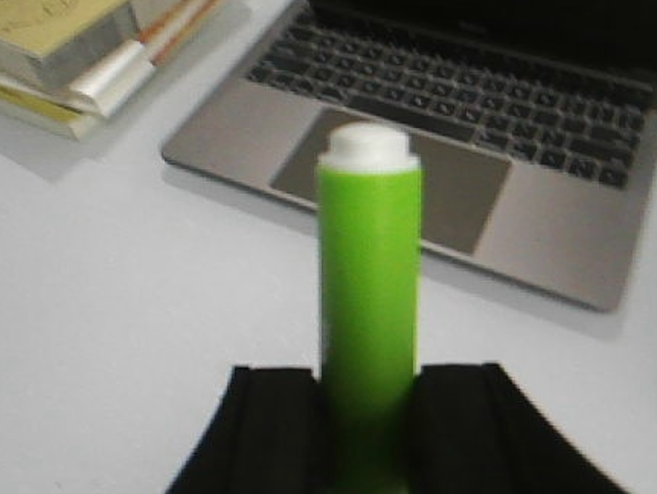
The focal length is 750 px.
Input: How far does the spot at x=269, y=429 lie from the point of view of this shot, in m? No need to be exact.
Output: Somewhere near 0.10 meters.
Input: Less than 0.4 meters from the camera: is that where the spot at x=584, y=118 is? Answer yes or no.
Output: no
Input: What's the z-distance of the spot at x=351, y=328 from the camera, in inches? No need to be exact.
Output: 4 inches from the camera.
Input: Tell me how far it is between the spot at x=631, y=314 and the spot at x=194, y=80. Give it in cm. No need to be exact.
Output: About 35 centimeters.
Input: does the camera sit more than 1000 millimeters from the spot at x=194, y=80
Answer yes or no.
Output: no
